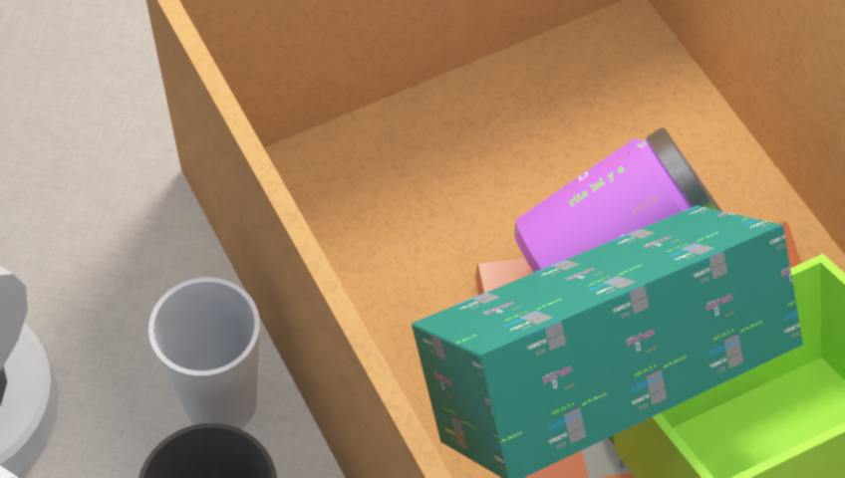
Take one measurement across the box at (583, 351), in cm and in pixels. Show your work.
Actual span ≈ 20.7 cm
Edges: (433, 414), (789, 267)
Span in pixels = √((789 - 433)² + (414 - 267)²) = 385 px
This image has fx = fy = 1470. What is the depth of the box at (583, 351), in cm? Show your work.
Distance = focal length × actual span / span in pixels = 1470 × 20.7 / 385 = 79.0 cm
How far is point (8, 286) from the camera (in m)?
0.834
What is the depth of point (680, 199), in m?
0.906
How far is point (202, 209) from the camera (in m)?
1.052
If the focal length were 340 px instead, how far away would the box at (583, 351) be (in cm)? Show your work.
Distance = focal length × actual span / span in pixels = 340 × 20.7 / 385 = 18.3 cm
